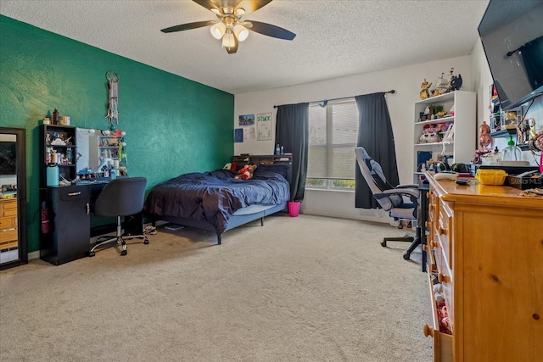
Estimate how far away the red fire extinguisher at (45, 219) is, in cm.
269.0
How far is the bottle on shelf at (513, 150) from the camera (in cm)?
189.5
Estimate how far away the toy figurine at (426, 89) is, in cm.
364.3
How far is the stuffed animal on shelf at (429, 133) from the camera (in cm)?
366.4
